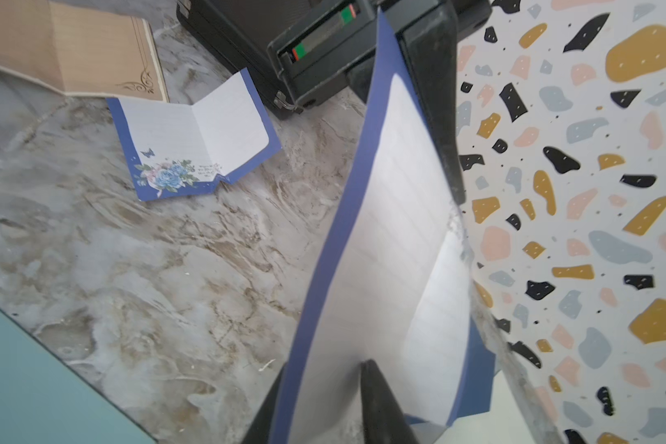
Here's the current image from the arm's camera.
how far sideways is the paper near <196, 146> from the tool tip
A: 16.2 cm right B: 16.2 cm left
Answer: B
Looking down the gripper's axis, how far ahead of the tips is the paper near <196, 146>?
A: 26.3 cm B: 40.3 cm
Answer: A
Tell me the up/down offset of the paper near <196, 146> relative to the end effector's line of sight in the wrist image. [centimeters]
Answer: 1.2 cm up
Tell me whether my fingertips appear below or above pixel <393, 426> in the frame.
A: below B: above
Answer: B
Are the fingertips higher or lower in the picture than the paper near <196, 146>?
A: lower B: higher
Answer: A
